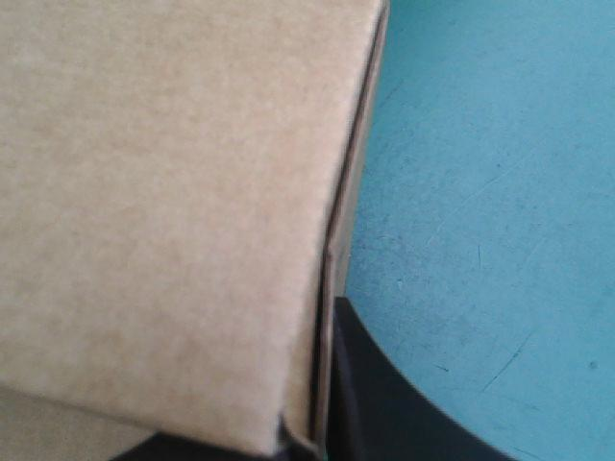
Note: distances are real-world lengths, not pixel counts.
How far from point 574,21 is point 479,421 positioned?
0.827 ft

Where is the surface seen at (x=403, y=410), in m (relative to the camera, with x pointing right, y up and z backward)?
(0.015, -0.031, -0.073)

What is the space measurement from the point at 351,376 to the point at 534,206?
0.743 ft

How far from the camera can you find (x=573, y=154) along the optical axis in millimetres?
280

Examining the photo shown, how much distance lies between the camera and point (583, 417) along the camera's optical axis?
23.6 centimetres

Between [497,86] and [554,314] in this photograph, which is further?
[497,86]

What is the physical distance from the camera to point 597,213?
26.7 cm

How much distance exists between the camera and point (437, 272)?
10.39 inches

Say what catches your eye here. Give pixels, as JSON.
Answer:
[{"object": "board", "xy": [164, 192]}]

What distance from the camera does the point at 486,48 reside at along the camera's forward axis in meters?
0.31

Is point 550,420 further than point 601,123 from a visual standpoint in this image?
No

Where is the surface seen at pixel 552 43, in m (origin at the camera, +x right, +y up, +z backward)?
(0.156, 0.105, -0.304)

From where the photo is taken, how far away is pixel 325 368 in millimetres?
95

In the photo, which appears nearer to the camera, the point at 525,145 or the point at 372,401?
the point at 372,401

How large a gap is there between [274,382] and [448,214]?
215 millimetres

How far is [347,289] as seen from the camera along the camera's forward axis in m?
0.27

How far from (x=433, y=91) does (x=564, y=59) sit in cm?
8.4

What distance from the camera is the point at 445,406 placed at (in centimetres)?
24.3
